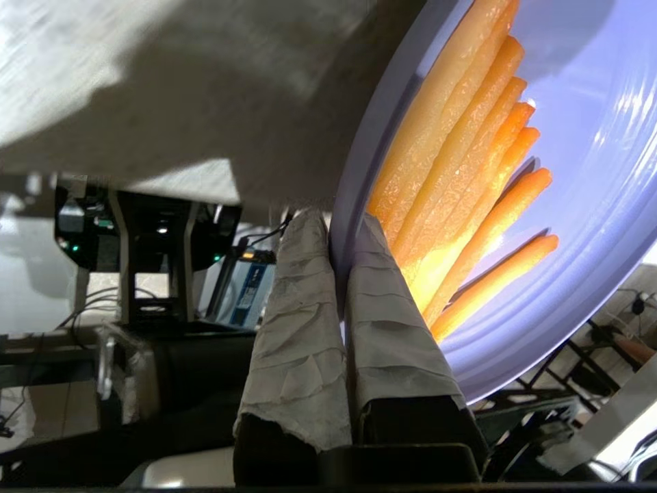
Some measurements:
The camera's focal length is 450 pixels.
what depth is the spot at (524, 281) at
The camera is 227 millimetres from the spot at (524, 281).
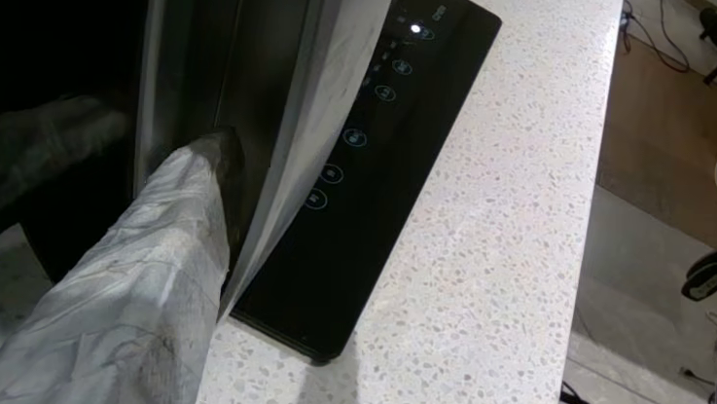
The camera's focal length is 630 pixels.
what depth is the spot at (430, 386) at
The camera is 271 millimetres from the spot at (430, 386).
